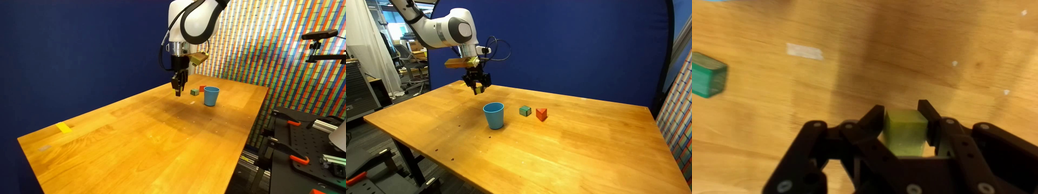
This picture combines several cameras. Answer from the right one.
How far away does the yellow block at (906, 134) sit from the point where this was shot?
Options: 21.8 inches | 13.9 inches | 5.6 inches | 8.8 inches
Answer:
5.6 inches
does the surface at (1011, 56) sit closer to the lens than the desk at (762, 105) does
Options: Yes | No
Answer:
Yes
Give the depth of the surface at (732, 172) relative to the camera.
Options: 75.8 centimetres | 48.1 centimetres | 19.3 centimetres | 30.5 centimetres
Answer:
30.5 centimetres
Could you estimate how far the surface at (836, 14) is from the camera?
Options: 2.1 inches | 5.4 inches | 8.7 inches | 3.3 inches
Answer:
8.7 inches
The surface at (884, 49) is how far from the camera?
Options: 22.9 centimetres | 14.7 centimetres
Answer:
22.9 centimetres
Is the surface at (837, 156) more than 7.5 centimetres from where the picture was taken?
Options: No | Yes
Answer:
Yes
